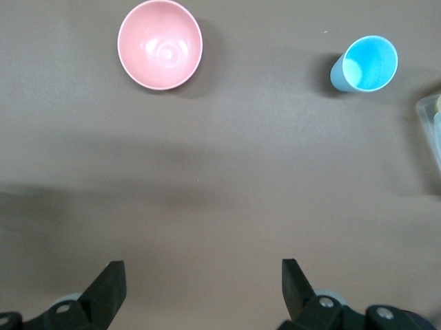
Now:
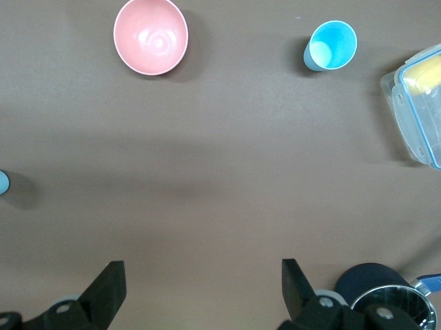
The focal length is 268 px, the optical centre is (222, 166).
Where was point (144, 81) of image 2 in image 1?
[149, 96]
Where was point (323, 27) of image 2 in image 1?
[359, 43]
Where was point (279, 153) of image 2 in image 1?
[298, 182]
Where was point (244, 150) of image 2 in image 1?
[259, 176]
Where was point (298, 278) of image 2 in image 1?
on the gripper
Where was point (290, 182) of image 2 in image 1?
[310, 214]
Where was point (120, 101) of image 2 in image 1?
[122, 117]
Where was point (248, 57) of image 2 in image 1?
[268, 73]
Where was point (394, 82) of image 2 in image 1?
[436, 107]
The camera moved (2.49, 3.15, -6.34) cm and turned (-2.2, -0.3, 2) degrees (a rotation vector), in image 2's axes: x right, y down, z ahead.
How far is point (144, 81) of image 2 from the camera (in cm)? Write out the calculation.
In image 1: (149, 96)
Lens distortion: small
With the camera's turn undone = (149, 96) rotated by (2.2, 0.3, -2) degrees = (147, 88)
Disparity in y = 88 − 81 = 7 px, too small to triangulate
Depth ≈ 53.4 cm
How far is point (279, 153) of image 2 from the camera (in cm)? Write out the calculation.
In image 1: (298, 182)
Lens distortion: small
With the camera's turn undone = (298, 182) rotated by (2.2, 0.3, -2) degrees = (300, 169)
Disparity in x = 300 − 279 = 21 px
Pixels from centre = 300 − 222 = 78 px
Depth = (focal length × move right − pixels from centre × move ahead) ÷ disparity = (268 × 2.49 − 78 × (-6.34)) ÷ 21 = (667.32 − (-494.52)) ÷ 21 = 1161.84 ÷ 21 = 55.3 cm
